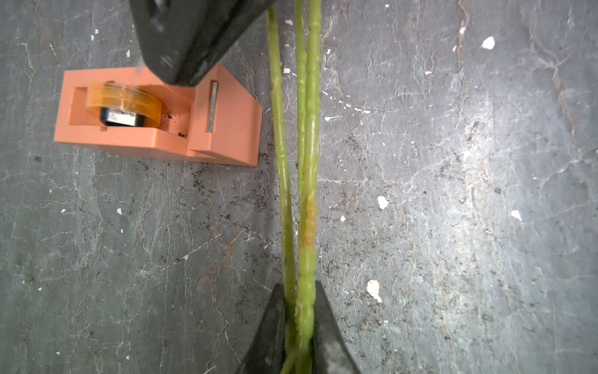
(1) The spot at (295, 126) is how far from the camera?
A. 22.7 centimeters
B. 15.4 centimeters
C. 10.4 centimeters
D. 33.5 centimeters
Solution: B
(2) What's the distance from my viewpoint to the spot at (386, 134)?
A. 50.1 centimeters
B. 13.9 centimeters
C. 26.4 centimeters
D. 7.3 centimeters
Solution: B
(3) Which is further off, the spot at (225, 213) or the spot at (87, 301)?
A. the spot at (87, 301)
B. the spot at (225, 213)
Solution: A
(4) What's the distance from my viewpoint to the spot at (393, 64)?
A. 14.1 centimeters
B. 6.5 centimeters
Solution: A
